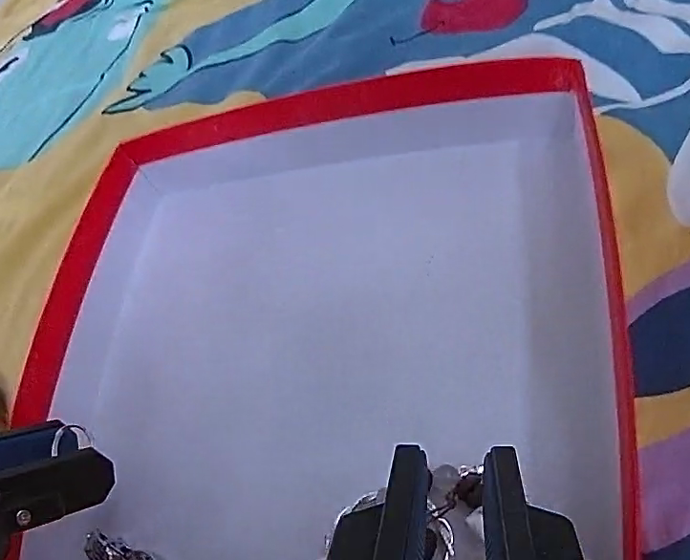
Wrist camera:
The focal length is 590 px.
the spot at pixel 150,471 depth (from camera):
0.20 meters
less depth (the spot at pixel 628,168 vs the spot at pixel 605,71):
The spot at pixel 628,168
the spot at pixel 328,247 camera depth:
0.23 meters
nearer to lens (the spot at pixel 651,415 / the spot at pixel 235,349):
The spot at pixel 651,415
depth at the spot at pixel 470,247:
0.20 meters
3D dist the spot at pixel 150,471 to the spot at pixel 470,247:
0.14 meters
